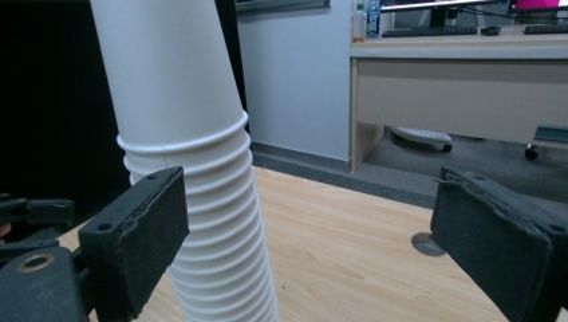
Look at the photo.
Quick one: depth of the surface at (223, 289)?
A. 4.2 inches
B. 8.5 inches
B. 8.5 inches
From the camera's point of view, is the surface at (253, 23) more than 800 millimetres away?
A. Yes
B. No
A. Yes
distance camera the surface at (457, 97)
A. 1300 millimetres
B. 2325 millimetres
A. 1300 millimetres
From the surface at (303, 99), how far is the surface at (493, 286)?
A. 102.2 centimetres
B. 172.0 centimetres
B. 172.0 centimetres
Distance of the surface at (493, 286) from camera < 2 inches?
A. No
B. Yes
A. No
